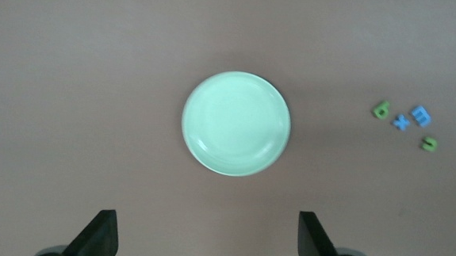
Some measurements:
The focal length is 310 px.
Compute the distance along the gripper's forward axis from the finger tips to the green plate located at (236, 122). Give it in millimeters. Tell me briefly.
435 millimeters ahead.
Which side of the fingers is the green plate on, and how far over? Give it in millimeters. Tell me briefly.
For the green plate: 28 millimeters right.
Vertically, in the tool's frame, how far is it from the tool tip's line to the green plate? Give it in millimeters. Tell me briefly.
Should be 5 millimeters up.
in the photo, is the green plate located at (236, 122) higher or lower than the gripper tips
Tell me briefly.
In the photo, the green plate located at (236, 122) appears higher than the gripper tips.
